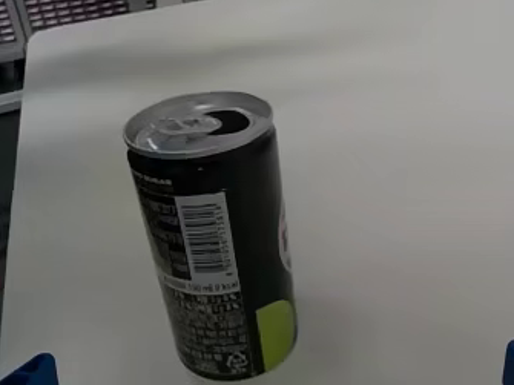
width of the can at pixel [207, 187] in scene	5 cm
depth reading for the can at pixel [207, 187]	19 cm
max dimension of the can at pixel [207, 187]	11 cm
